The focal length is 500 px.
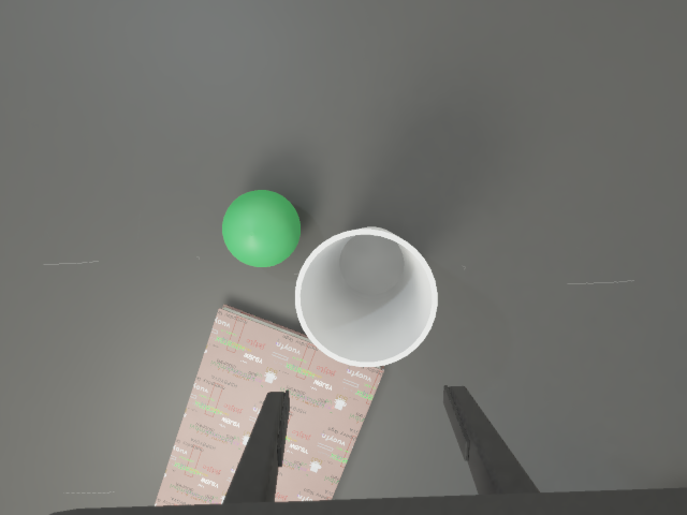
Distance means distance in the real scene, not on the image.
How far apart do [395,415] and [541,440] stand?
0.393 ft

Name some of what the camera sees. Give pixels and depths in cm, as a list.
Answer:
- cup (366, 297): 38.8 cm
- ball (261, 229): 34.0 cm
- book (237, 397): 41.1 cm

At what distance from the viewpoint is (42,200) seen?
0.41m

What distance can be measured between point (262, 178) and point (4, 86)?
0.22m

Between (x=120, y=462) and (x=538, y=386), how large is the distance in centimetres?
36.6

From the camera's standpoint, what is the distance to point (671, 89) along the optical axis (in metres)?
0.35

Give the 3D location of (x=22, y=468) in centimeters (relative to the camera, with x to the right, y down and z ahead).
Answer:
(-29.3, 19.2, 45.6)

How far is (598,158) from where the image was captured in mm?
367

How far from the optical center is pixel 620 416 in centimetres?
39.9

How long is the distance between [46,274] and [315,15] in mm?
303

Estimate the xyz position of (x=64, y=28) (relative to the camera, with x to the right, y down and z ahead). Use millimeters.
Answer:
(-213, -176, 384)

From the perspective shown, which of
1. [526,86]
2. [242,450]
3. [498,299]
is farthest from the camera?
[242,450]

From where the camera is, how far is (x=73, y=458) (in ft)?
1.48

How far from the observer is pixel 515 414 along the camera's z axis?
40.6 cm

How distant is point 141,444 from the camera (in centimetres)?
44.1

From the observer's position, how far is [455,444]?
41.6 cm

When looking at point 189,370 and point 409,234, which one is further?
point 189,370
